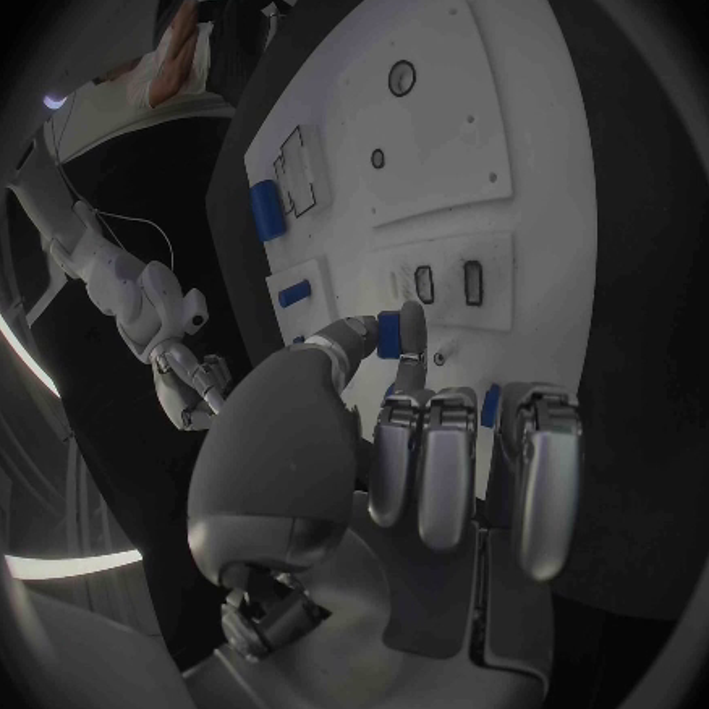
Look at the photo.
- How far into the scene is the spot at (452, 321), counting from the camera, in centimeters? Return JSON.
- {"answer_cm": 14.7}
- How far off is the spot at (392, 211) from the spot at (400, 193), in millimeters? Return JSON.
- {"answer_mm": 13}
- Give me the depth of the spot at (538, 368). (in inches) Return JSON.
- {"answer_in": 4.6}
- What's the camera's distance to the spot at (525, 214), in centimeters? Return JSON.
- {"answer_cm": 9.3}
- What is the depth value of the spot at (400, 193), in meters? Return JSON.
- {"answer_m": 0.137}
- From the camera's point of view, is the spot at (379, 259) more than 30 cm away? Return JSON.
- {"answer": false}
